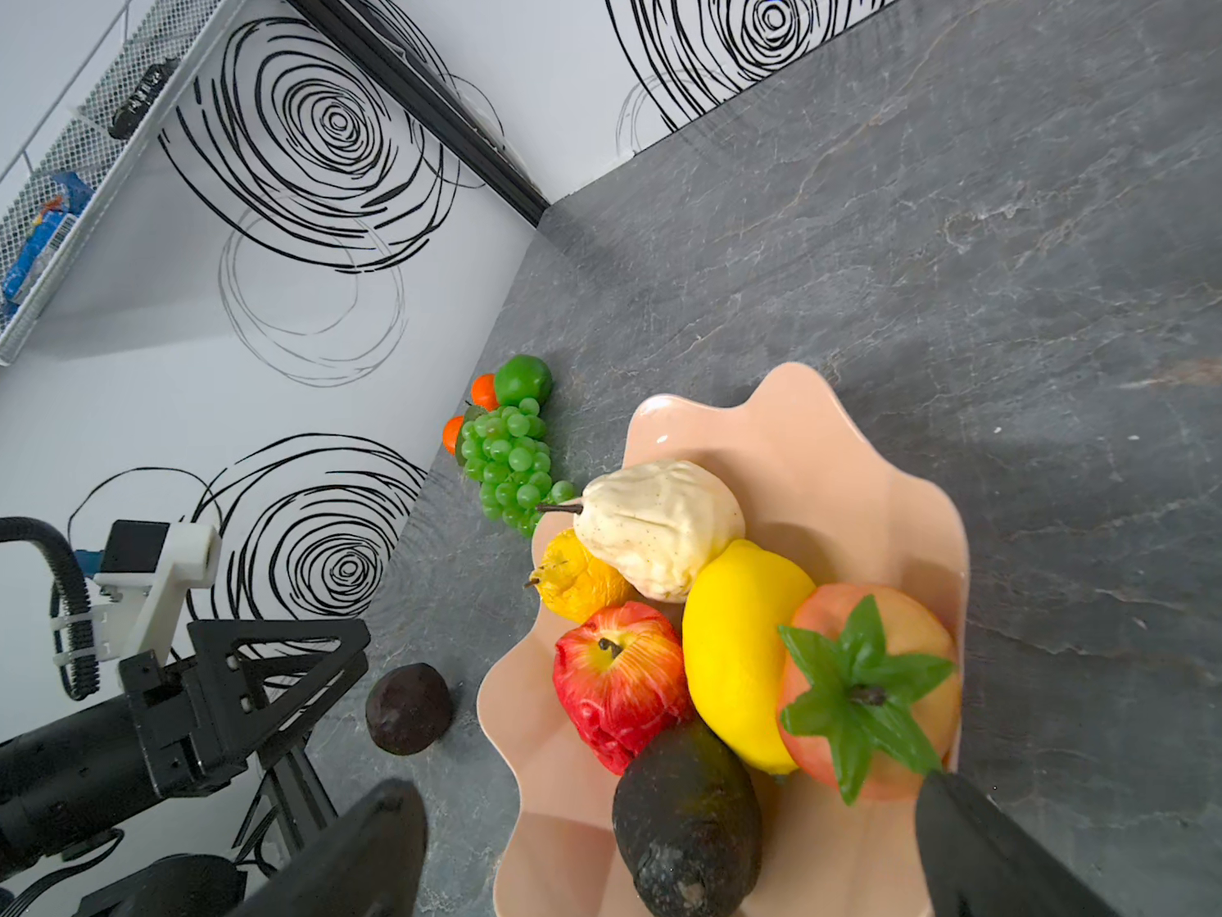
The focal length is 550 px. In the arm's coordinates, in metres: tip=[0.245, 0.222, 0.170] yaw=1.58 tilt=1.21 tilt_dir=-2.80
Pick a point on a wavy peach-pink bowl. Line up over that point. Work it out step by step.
Wavy peach-pink bowl: at (857, 520)
Spot straight below the gripper: (899, 841)
Gap right in the image ~ 0.004 m
Gap up in the image ~ 0.110 m
Image right, in the arm's axes = (cos(yaw), sin(yaw)) = (cos(1.58), sin(1.58)) = (-0.009, 1.000)
Image up, in the arm's axes = (-sin(yaw), cos(yaw)) = (-1.000, -0.009)
Move = gap right * image right + gap up * image up = 0.004 * (-0.009, 1.000) + 0.110 * (-1.000, -0.009) = (-0.110, 0.003) m
Target = tip + move = (0.245, 0.222) + (-0.110, 0.003) = (0.135, 0.225) m
Distance to move = sqrt((-0.110)**2 + 0.003**2) = 0.110 m
Lined up to begin with (within 0.02 m)? 0.110 >= 0.02, so no
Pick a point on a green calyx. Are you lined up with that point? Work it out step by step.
Green calyx: at (830, 708)
Spot straight below the gripper: (899, 841)
Gap right in the image ~ 0.005 m, ignoring height (the point only appears left of the landing spot because of the viewpoint)
Gap up in the image ~ 0.026 m
Image right, in the arm's axes = (cos(yaw), sin(yaw)) = (cos(1.58), sin(1.58)) = (-0.009, 1.000)
Image up, in the arm's axes = (-sin(yaw), cos(yaw)) = (-1.000, -0.009)
Move = gap right * image right + gap up * image up = 0.005 * (-0.009, 1.000) + 0.026 * (-1.000, -0.009) = (-0.026, 0.005) m
Target = tip + move = (0.245, 0.222) + (-0.026, 0.005) = (0.219, 0.227) m
Distance to move = sqrt((-0.026)**2 + 0.005**2) = 0.026 m
Lined up (within 0.02 m)? 0.026 >= 0.02, so no
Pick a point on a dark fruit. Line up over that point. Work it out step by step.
Dark fruit: at (409, 698)
Spot straight below the gripper: (899, 841)
Gap right in the image ~ -0.350 m
Gap up in the image ~ 0.108 m
Image right, in the arm's axes = (cos(yaw), sin(yaw)) = (cos(1.58), sin(1.58)) = (-0.009, 1.000)
Image up, in the arm's axes = (-sin(yaw), cos(yaw)) = (-1.000, -0.009)
Move = gap right * image right + gap up * image up = -0.350 * (-0.009, 1.000) + 0.108 * (-1.000, -0.009) = (-0.105, -0.351) m
Target = tip + move = (0.245, 0.222) + (-0.105, -0.351) = (0.140, -0.129) m
Distance to move = sqrt((-0.105)**2 + (-0.351)**2) = 0.366 m
Lined up to begin with (within 0.02 m)? 0.366 >= 0.02, so no
